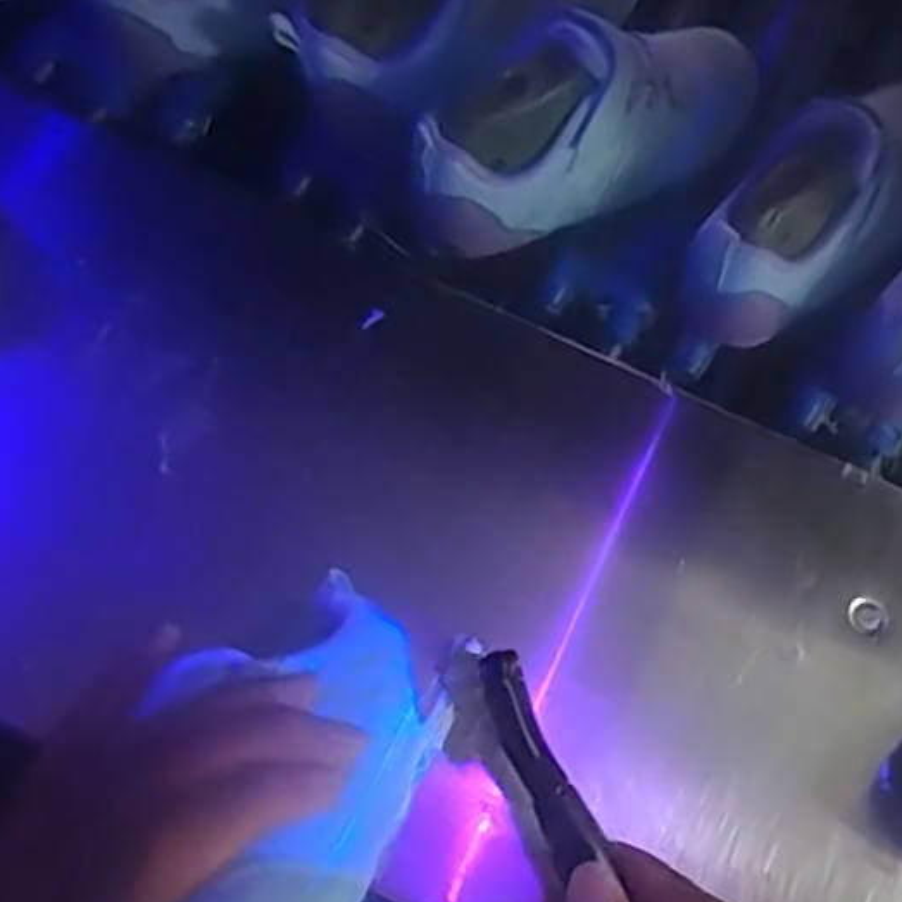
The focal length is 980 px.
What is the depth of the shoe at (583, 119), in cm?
47.3
